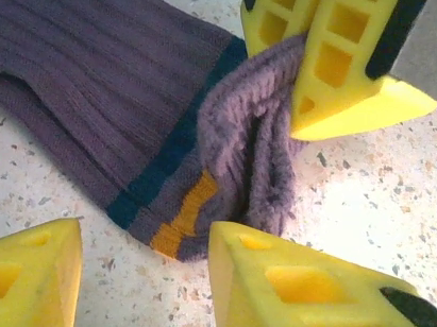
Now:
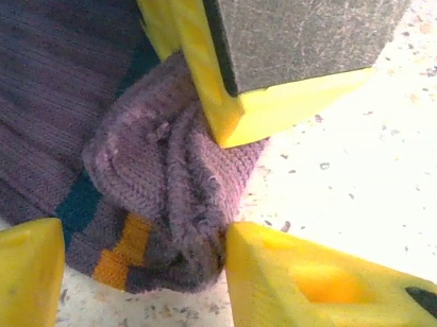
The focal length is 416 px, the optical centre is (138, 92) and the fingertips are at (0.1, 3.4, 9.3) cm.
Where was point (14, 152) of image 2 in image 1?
[103, 133]
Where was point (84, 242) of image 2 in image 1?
[147, 215]
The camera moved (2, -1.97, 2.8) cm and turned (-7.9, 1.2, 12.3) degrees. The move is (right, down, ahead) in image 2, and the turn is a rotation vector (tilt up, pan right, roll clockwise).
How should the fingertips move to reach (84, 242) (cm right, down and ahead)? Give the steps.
Same point in image 1: (147, 215)
Lens distortion: small
Corrected for the turn = (147, 215) rotated by (7.9, -1.2, -12.3) degrees = (157, 151)
Shift in y = 151 − 242 = -91 px
Pixels from centre = 151 − 92 = 59 px
Depth = (focal length × move down − pixels from centre × move ahead) / shift = (416 × (-1.97) − 59 × 2.8) / (-91) = (-819.52 − 165.2) / (-91) = -984.72 / (-91) = 10.8 cm
Right of the camera = (x − centre x) × depth / focal length = (84 − 138) × 10.8 / 416 = -1.4 cm
Down from the camera = (y − centre y) × depth / focal length = (242 − 92) × 10.8 / 416 = 3.9 cm
From the fingertips = (right, down, depth) − fingertips = (-1.4, 3.9, 10.8) − (0.1, 3.4, 9.3) = (-1.5, 0.5, 1.5) cm
Between the fingers? maybe
